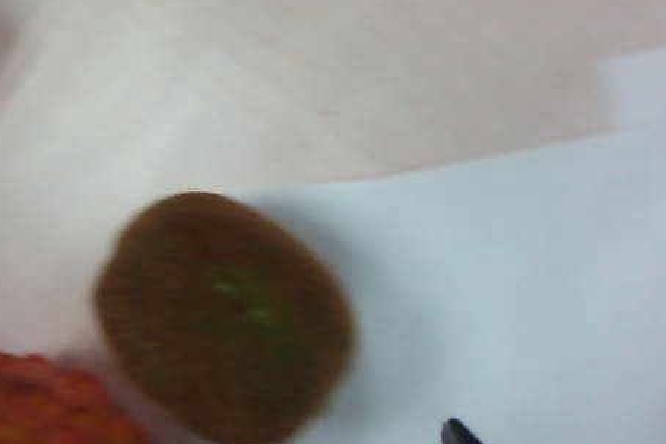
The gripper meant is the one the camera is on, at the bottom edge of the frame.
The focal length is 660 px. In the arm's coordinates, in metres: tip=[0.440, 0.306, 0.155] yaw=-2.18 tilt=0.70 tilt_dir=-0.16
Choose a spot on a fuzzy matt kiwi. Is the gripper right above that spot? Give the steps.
Fuzzy matt kiwi: pixel (227, 317)
Spot straight below the gripper: (306, 345)
Gap right in the image ≈ -0.019 m
Gap up in the image ≈ 0.006 m
Image right, in the arm's axes = (cos(yaw), sin(yaw)) = (cos(-2.18), sin(-2.18)) = (-0.572, -0.820)
Image up, in the arm's axes = (-sin(yaw), cos(yaw)) = (0.820, -0.572)
Move = gap right × image right + gap up × image up = -0.019 × (-0.572, -0.820) + 0.006 × (0.820, -0.572) = (0.016, 0.012) m
New position = tip + move = (0.440, 0.306) + (0.016, 0.012) = (0.456, 0.318) m
Length of the move = √(0.016² + 0.012²) = 0.02000 m
Lined up (within 0.02 m)? 0.02000 ≥ 0.02, so no
